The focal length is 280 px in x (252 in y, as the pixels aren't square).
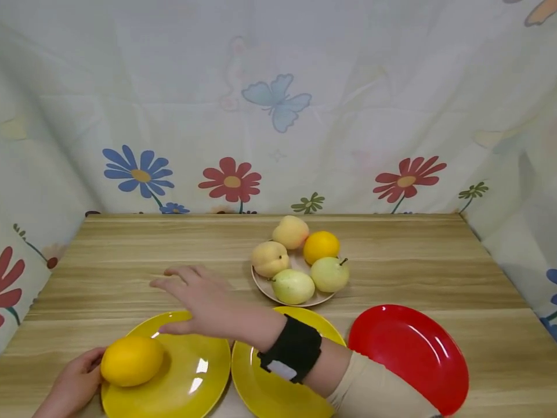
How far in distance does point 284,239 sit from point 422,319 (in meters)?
0.306

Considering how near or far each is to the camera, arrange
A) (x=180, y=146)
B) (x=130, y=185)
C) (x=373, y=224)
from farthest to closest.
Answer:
(x=373, y=224) > (x=130, y=185) > (x=180, y=146)

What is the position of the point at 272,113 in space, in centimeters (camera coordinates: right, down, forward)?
(-1.1, -20.2, 54.3)

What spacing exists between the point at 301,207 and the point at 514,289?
1.657ft

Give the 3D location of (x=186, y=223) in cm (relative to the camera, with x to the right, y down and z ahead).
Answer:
(-23.9, 4.1, 73.2)

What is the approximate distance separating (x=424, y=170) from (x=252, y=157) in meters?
0.399

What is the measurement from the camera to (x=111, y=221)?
28.73 inches

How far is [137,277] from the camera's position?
1.999ft

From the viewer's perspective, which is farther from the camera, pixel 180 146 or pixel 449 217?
pixel 449 217

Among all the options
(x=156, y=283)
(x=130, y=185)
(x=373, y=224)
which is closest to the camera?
(x=156, y=283)

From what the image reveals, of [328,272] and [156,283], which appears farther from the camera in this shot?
[328,272]

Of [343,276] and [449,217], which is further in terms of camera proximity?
[449,217]

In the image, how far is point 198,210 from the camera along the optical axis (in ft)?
2.501

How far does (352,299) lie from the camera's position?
0.595 m

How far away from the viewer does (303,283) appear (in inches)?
21.42

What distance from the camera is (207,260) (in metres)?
0.646

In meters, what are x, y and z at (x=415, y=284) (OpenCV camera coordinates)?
(0.297, 0.183, 0.625)

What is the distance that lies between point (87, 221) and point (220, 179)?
0.374 m

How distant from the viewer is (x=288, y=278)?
540 millimetres

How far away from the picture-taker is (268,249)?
57.9 cm

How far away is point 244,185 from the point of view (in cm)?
69.6

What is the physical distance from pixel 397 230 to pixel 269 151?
400 mm

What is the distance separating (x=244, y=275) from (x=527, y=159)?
0.664 m
